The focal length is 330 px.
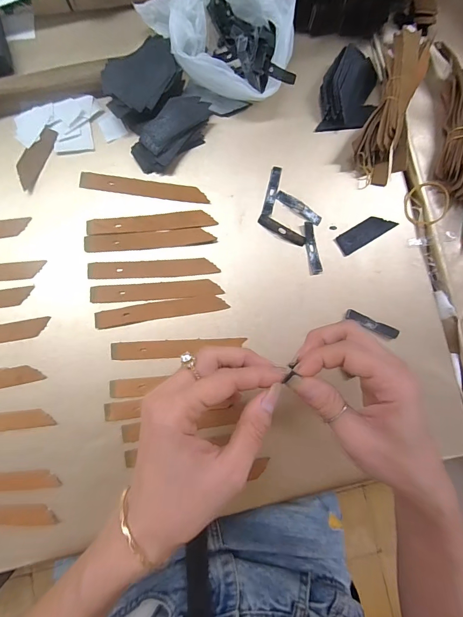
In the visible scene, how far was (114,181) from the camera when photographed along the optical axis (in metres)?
0.33

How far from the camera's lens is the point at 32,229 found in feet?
1.06

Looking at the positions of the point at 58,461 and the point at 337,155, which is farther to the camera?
the point at 337,155

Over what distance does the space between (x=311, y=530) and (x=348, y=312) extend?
28.6cm

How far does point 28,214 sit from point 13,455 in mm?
226

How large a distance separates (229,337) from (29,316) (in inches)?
7.47

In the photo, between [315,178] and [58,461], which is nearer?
[58,461]

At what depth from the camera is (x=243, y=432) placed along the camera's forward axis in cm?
19.5

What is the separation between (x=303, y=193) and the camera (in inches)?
13.65

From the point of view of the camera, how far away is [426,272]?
0.35 meters

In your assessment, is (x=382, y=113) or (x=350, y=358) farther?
(x=382, y=113)

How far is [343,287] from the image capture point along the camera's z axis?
0.34 metres

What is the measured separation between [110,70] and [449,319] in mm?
416

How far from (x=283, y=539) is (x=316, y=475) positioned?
0.450ft

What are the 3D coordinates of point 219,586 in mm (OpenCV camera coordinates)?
(-13, 301, 362)

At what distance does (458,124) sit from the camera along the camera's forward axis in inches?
13.19

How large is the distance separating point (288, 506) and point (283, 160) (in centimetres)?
40.9

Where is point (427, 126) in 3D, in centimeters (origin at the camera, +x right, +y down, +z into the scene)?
(21.2, -19.7, 36.1)

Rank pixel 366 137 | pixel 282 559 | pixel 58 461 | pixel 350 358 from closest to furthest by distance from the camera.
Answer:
pixel 350 358
pixel 58 461
pixel 366 137
pixel 282 559

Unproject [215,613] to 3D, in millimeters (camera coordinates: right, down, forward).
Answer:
(-17, 319, 349)

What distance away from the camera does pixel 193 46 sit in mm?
319

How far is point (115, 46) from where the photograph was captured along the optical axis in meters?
0.35

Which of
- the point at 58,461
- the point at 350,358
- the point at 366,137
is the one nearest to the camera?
the point at 350,358
